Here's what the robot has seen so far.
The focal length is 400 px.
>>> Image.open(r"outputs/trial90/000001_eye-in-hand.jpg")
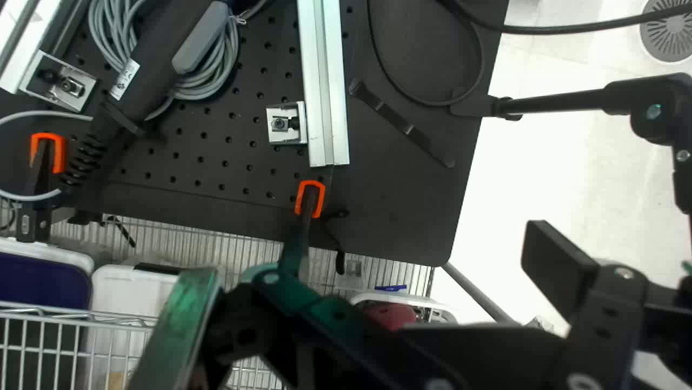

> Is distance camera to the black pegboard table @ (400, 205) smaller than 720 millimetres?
Yep.
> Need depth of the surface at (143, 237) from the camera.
1089 millimetres.
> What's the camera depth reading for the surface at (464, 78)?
435 millimetres.
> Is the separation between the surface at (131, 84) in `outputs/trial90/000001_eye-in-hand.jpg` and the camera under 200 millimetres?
Nope.
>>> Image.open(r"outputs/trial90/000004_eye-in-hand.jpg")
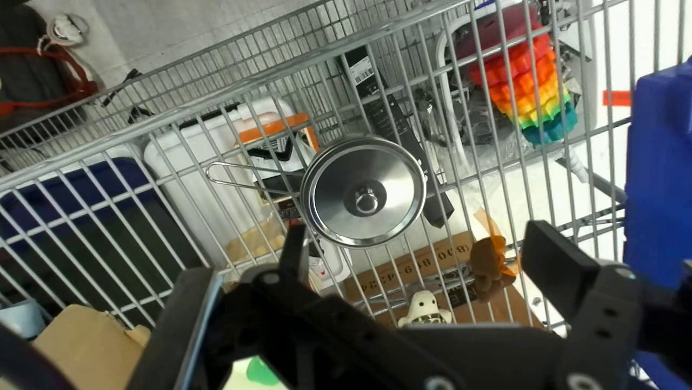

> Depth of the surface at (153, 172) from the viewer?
738 millimetres.
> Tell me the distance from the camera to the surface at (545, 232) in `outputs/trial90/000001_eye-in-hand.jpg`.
146 millimetres.
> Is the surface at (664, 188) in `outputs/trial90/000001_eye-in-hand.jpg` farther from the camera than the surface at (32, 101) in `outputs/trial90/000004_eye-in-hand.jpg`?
Yep.
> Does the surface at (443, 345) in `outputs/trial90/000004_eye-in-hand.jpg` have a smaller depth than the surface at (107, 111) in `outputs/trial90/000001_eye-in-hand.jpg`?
Yep.
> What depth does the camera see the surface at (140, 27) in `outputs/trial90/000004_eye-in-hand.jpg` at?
887 millimetres.
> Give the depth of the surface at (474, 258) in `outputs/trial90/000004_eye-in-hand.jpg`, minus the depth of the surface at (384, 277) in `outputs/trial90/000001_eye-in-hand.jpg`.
-744 millimetres.
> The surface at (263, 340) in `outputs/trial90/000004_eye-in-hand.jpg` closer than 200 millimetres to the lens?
Yep.
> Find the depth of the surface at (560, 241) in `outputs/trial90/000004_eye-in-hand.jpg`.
139 millimetres.
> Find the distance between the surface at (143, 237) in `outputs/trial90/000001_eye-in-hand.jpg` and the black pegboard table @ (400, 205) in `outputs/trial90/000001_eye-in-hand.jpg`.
895 millimetres.
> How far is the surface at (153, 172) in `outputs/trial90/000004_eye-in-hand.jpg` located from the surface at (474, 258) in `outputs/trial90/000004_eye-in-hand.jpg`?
609 millimetres.
